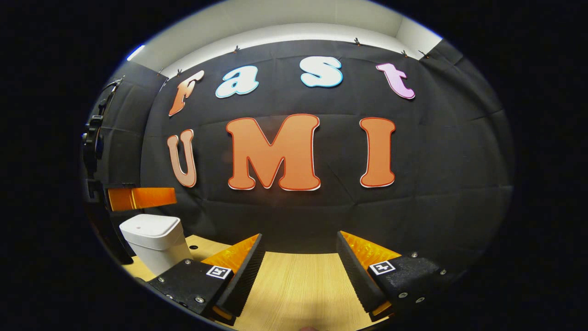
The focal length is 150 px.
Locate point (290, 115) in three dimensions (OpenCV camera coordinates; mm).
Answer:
(-16, -221, 502)

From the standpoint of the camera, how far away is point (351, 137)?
1.586ft

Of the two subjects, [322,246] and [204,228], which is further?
[204,228]

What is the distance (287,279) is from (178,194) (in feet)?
2.294

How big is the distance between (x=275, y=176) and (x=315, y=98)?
36.7 centimetres

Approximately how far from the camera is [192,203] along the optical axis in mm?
597

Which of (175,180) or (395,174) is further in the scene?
(175,180)

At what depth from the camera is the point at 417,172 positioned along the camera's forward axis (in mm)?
461

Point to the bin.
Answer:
(153, 239)

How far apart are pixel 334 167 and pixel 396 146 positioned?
27.3cm

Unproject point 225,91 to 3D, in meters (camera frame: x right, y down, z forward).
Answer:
(-0.321, -0.412, 0.544)

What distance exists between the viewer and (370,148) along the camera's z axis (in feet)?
1.566

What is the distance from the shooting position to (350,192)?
0.499 metres

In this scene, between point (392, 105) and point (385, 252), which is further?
point (392, 105)

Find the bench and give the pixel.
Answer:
[294, 290]

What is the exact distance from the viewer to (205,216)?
59.8cm

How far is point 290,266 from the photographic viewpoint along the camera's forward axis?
0.477 m

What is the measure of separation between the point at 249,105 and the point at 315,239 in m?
0.676

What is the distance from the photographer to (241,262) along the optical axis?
8.5 centimetres
